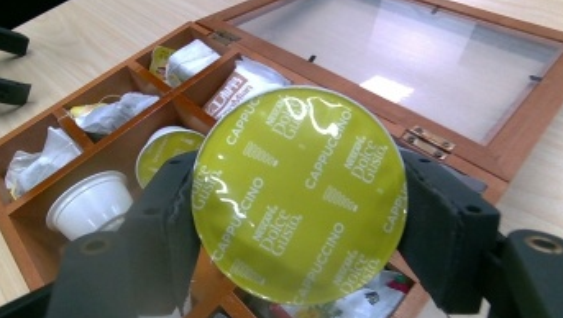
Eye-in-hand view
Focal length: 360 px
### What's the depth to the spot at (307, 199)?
85 millimetres

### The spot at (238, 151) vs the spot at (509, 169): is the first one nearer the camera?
yes

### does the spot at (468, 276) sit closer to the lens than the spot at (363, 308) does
yes

